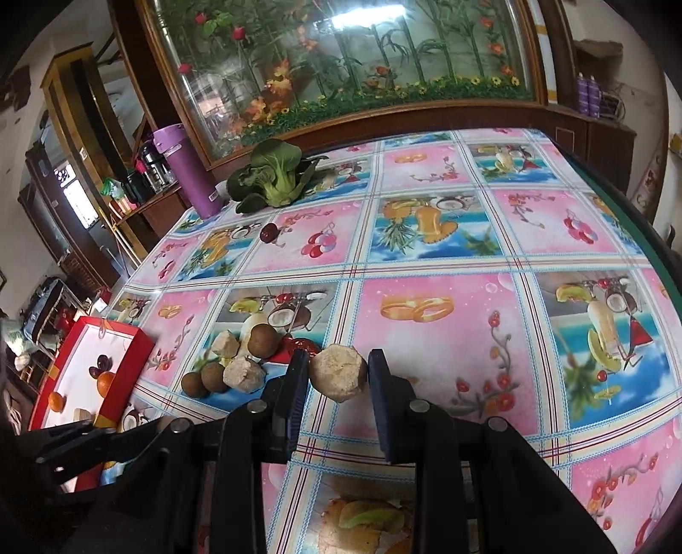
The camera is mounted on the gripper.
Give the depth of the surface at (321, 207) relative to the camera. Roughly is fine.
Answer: 14 in
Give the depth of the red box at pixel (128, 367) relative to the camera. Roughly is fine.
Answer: 8 in
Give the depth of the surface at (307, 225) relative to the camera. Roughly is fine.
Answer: 13 in
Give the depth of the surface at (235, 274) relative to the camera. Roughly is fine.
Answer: 11 in
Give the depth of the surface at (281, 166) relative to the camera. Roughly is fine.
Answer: 14 in
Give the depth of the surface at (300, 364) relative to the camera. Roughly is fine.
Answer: 4 in
